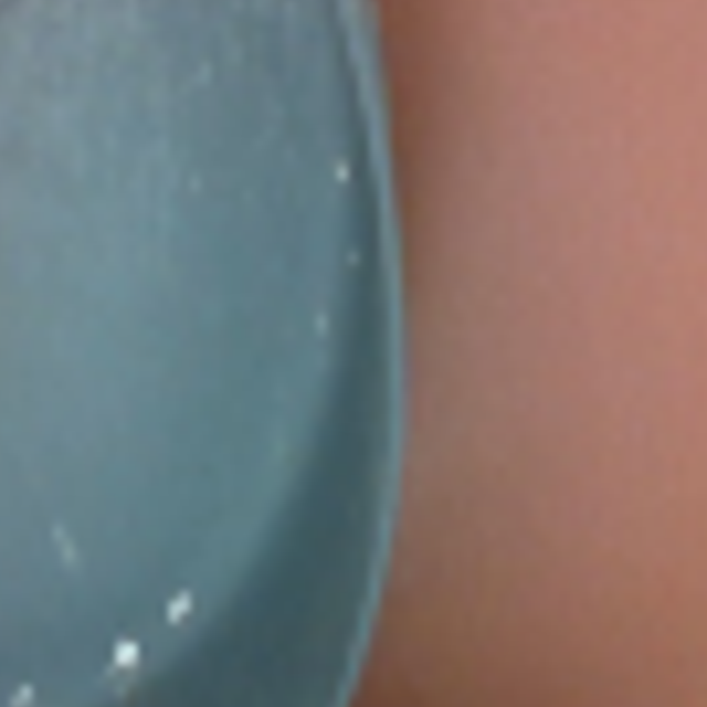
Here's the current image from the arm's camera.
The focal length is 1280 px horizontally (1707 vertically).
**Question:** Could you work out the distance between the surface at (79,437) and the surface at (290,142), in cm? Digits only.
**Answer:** 4.8

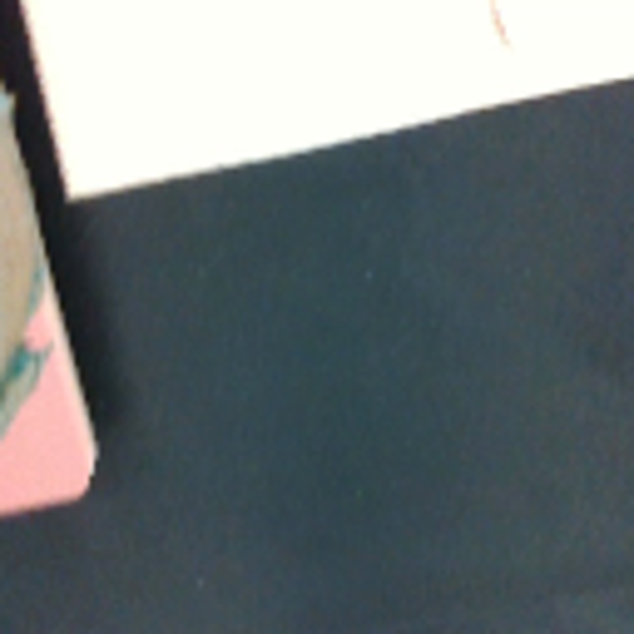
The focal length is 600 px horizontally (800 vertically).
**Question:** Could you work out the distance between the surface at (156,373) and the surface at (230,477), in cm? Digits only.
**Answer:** 5.5

